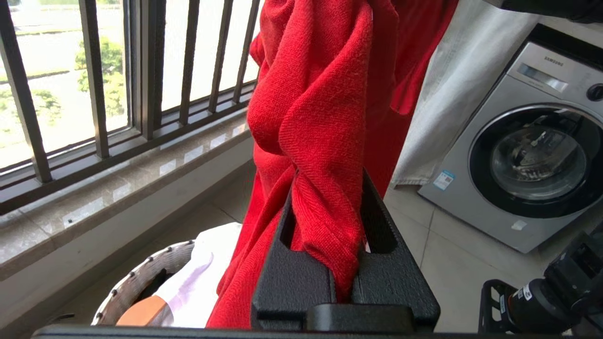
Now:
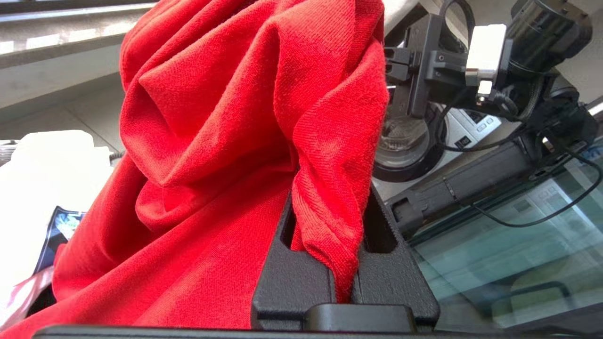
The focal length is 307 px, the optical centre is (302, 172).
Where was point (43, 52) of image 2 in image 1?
[196, 162]
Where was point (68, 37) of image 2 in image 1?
[210, 145]
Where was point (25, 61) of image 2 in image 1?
[185, 172]
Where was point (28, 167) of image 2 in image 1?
[204, 263]
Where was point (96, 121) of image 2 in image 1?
[234, 209]
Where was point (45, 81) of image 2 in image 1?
[197, 184]
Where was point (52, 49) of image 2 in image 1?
[202, 157]
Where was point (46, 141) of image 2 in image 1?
[213, 236]
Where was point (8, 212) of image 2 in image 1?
[196, 306]
